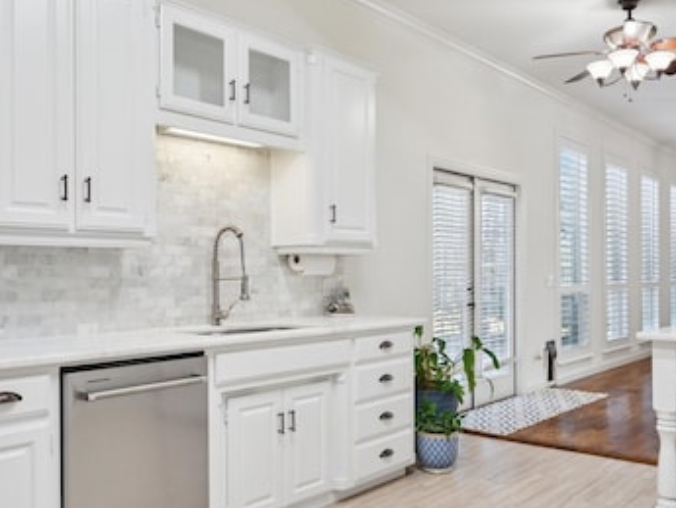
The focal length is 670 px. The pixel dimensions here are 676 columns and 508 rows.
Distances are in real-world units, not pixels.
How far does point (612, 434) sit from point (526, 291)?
5.57 feet

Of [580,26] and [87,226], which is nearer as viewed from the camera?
[87,226]

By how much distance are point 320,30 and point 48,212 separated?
2.33 meters

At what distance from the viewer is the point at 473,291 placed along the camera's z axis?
552 centimetres

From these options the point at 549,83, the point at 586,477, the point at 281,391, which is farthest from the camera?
the point at 549,83

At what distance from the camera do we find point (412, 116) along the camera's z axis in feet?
16.2

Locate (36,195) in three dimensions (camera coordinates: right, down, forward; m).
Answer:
(-1.13, -0.22, 2.54)

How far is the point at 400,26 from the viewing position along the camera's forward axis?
4.90 meters

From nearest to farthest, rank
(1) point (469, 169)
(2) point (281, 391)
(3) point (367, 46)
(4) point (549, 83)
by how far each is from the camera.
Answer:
(2) point (281, 391) < (3) point (367, 46) < (1) point (469, 169) < (4) point (549, 83)

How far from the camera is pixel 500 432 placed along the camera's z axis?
188 inches

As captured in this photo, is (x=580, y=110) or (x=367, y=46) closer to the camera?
(x=367, y=46)

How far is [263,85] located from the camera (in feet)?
11.5

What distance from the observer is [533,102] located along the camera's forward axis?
21.2 ft

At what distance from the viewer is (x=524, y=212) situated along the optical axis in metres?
6.18

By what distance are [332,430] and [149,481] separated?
109cm

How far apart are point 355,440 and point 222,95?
6.08 ft

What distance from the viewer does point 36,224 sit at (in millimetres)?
2534

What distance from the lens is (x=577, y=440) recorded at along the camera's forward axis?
4556 millimetres

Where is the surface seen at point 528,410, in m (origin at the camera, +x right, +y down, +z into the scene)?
(1.57, 1.30, 5.48)

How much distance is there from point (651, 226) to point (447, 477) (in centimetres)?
643

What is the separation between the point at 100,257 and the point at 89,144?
22.2 inches

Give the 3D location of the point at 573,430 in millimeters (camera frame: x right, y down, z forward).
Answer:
(1711, 1287, 4833)

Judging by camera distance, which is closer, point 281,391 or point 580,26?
point 281,391
